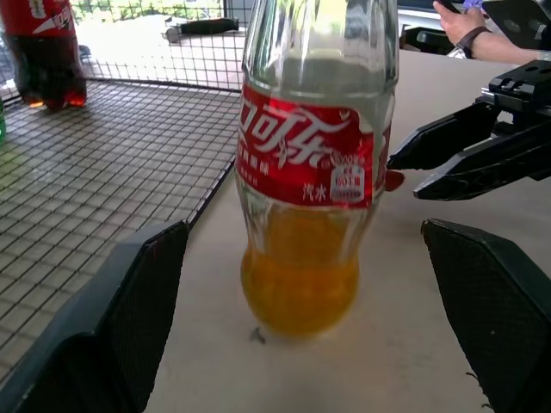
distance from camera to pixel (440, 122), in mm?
roughly 214 millimetres

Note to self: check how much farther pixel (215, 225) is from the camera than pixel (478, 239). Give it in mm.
roughly 124 millimetres

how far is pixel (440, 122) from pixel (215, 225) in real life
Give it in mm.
roughly 154 millimetres

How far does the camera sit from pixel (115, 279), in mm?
roughly 64 millimetres

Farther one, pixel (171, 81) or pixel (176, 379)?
pixel (171, 81)

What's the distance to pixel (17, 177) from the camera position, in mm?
roughly 237 millimetres

